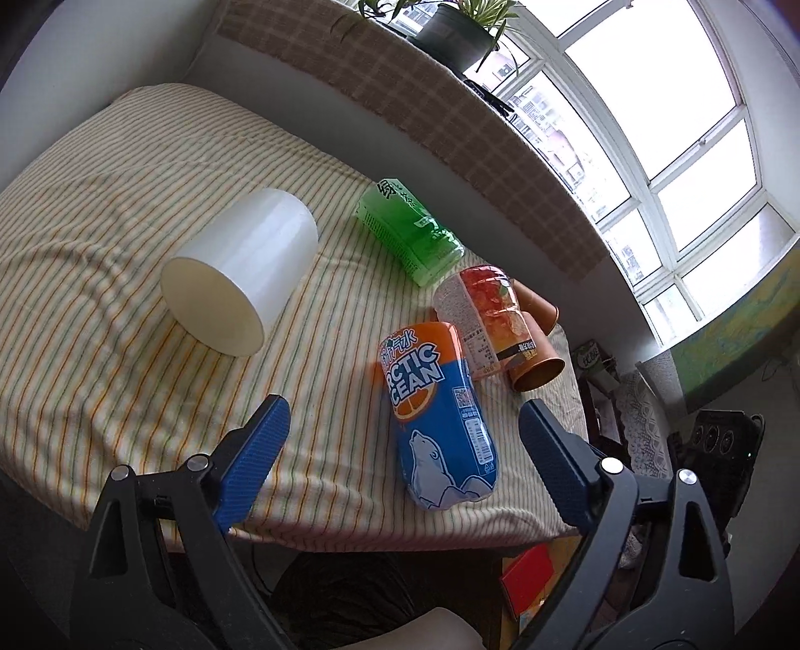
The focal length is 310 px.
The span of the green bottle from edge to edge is 5.8 cm.
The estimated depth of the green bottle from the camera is 30.0 cm.
